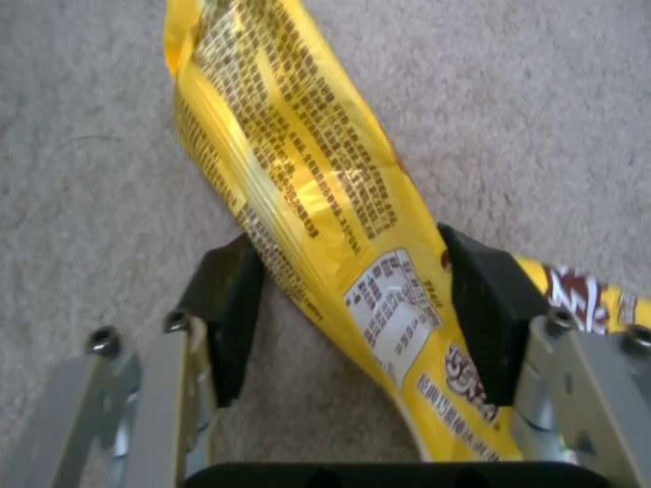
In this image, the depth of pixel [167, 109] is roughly 0.148 m.
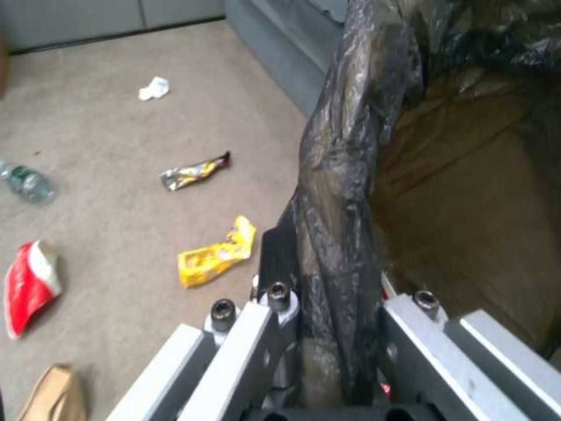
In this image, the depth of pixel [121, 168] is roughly 0.803 m.
